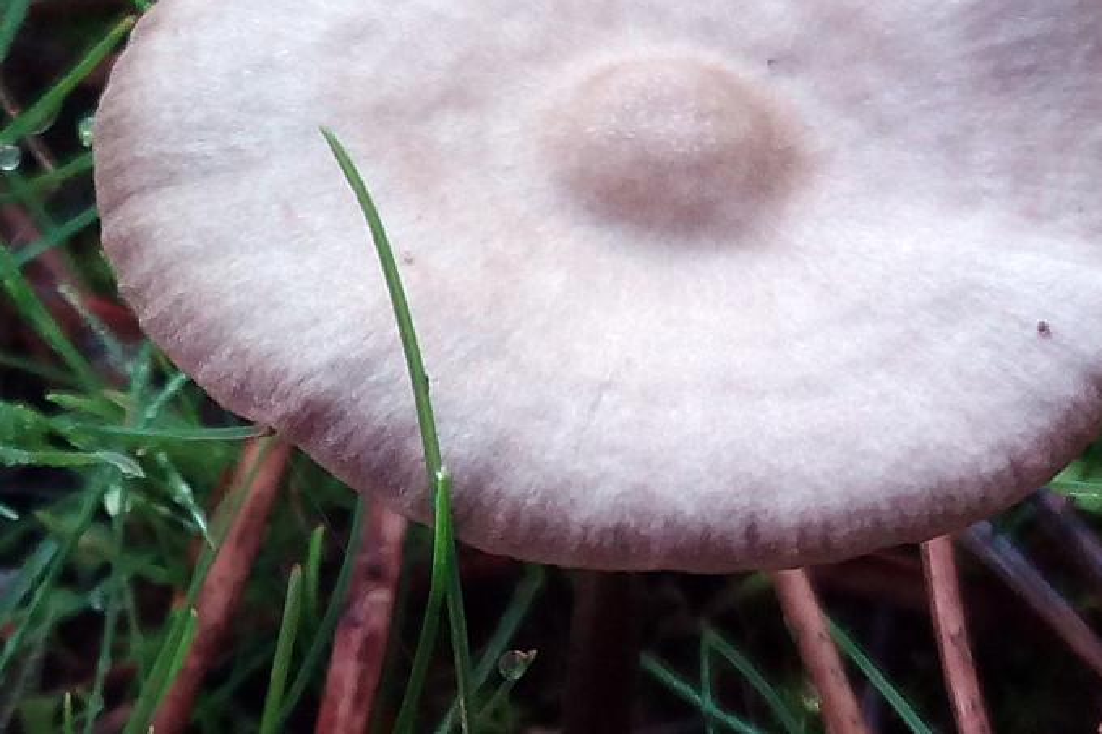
The mushroom seen at (663, 190) is at a depth of 60 millimetres.
The green grass blade seen at (396, 310) appears at a camera distance of 52 millimetres.
